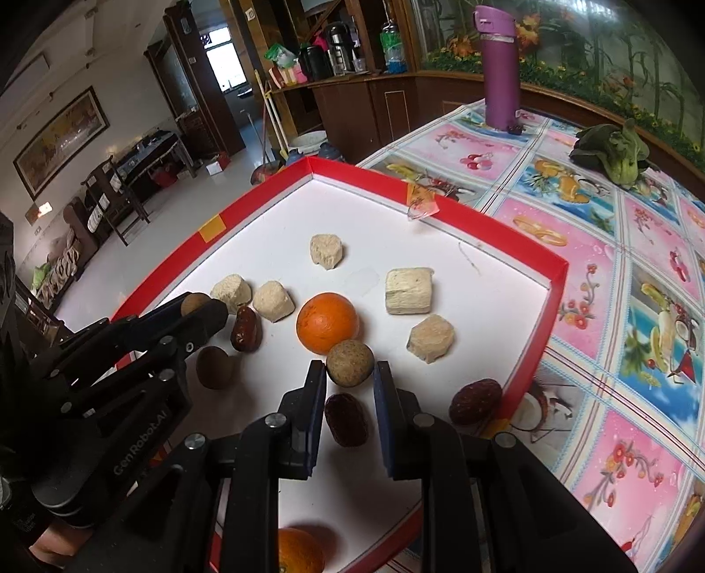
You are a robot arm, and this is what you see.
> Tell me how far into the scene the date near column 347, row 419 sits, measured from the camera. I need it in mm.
113 millimetres
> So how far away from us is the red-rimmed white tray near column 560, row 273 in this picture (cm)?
13.1 centimetres
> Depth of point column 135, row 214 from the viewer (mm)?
2610 millimetres
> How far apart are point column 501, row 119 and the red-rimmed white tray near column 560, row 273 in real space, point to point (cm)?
33.1 centimetres
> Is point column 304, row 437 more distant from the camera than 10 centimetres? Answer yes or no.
no
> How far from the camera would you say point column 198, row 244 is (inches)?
8.3 inches
